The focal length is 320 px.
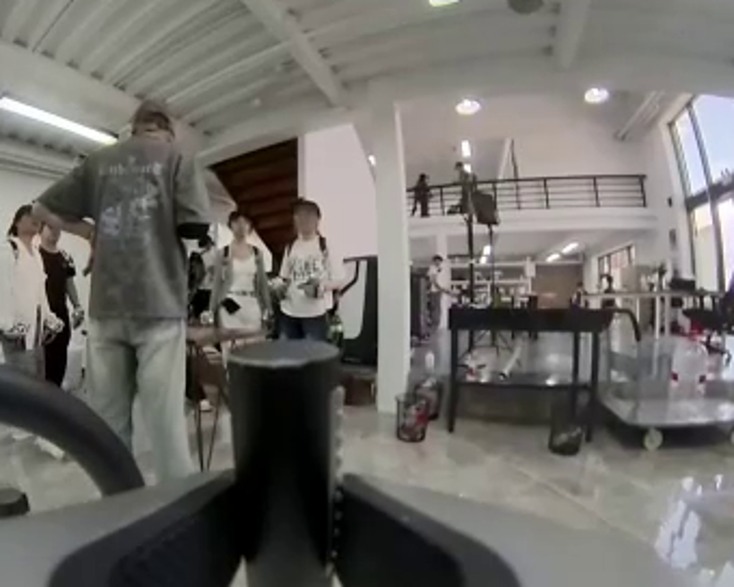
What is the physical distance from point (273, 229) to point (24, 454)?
4.064 metres

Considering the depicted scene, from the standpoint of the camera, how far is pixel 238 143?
3180 millimetres

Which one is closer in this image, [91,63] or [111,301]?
[111,301]

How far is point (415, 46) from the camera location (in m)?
2.342

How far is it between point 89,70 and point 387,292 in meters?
3.187

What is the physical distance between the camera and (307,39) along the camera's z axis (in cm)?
208.7

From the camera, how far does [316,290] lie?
6.743ft

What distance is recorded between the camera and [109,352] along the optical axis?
886 millimetres

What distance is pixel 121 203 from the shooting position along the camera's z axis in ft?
2.800

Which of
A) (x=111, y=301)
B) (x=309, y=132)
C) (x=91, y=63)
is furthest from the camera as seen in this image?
(x=309, y=132)

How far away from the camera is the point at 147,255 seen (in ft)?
2.921

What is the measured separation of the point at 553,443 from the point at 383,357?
4.501 feet

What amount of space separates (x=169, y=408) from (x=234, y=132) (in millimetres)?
3217

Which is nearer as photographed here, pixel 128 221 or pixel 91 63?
pixel 128 221

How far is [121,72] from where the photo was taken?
6.431 ft

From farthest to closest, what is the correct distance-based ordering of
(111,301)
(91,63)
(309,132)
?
(309,132) → (91,63) → (111,301)

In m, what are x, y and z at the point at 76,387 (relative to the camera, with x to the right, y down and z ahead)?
(-2.849, 0.944, 2.334)

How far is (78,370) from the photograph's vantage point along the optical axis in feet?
7.872

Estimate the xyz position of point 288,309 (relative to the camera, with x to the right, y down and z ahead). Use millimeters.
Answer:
(-518, 107, 2102)

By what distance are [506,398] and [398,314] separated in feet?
3.822

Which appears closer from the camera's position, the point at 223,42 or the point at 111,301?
the point at 111,301

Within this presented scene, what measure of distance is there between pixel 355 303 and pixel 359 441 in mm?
1490

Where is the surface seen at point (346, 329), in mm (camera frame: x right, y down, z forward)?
(-199, 356, 3239)
